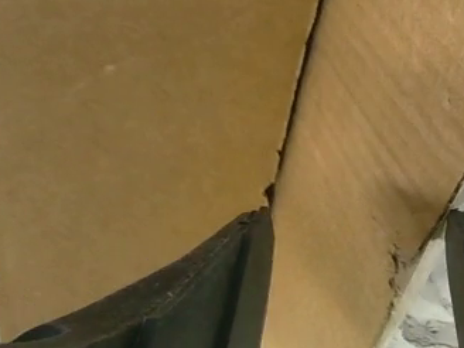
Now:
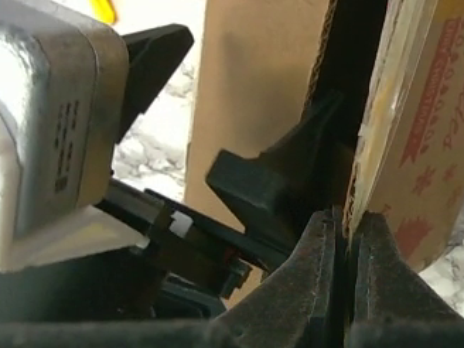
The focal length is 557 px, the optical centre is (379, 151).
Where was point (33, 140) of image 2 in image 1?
moved
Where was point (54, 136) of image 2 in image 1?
moved
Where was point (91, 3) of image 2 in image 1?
out of view
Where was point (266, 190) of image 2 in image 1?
moved
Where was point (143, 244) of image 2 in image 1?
moved
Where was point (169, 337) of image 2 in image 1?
on the gripper
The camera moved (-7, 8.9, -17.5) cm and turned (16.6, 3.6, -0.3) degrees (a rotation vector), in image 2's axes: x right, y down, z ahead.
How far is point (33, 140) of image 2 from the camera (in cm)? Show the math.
Match in image 1: it moved, so can't triangulate
Estimated depth ≈ 11.0 cm
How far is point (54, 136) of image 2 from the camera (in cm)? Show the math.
Match in image 1: it moved, so can't triangulate
Estimated depth ≈ 11.6 cm
